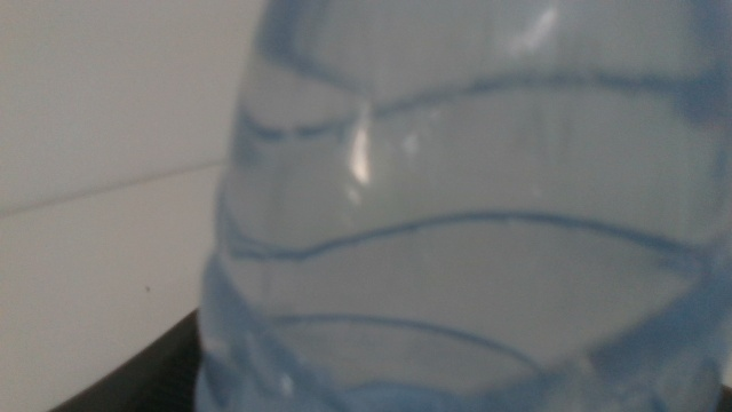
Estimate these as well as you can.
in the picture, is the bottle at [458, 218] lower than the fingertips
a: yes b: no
b
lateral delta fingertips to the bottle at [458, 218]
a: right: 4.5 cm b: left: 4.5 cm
a
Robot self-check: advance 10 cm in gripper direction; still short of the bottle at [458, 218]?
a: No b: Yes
b
